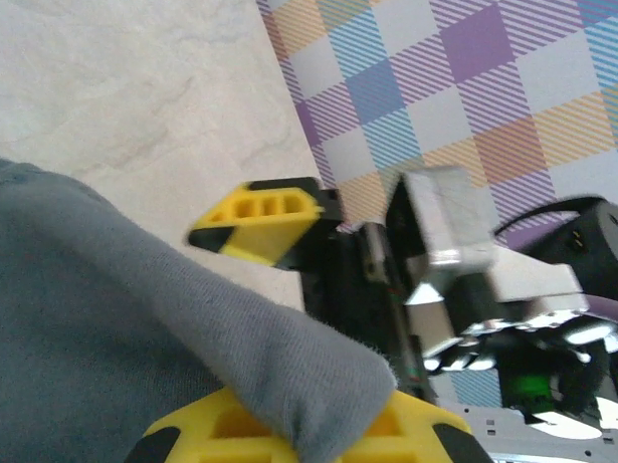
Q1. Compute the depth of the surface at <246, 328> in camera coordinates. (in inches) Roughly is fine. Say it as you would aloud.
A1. three inches

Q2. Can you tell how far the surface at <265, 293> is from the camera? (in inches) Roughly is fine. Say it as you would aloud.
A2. twenty inches

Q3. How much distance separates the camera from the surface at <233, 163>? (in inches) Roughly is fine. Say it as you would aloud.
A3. twenty inches

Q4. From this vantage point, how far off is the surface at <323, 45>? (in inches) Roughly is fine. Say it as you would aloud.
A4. twenty-eight inches

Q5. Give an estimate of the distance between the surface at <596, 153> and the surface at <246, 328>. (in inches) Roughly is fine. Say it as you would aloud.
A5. twenty-seven inches

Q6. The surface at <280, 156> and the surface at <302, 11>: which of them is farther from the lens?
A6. the surface at <302, 11>

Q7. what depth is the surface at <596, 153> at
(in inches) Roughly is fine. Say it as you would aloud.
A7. twenty-three inches

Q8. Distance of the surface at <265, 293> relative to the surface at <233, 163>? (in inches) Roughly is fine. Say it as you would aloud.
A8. seven inches

